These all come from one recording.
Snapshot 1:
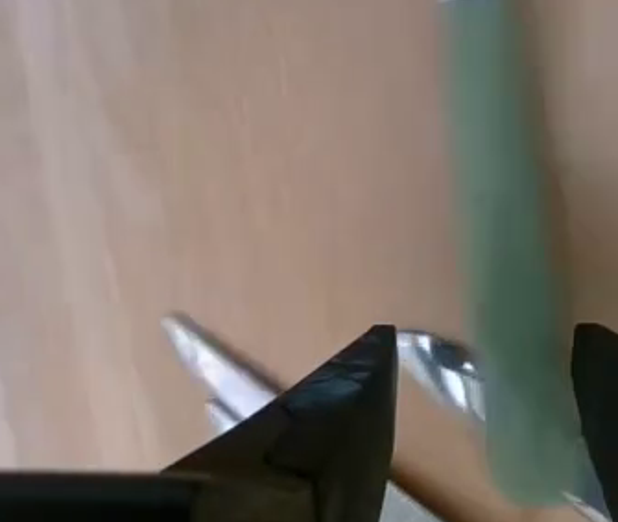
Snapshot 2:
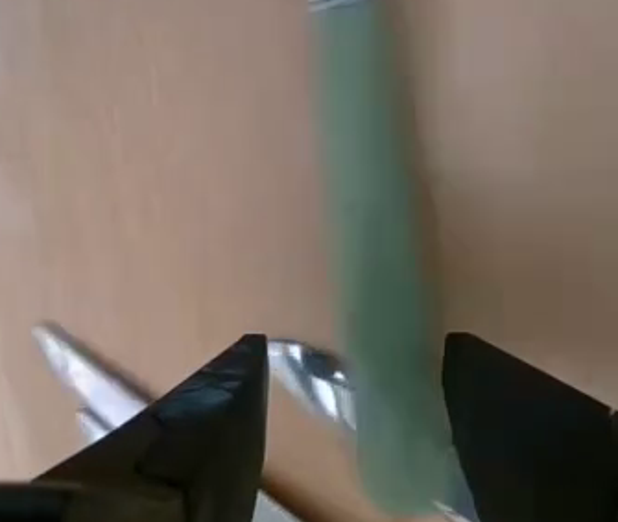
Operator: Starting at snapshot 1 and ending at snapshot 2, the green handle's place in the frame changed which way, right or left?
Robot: left
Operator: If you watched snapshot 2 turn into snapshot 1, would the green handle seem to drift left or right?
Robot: right
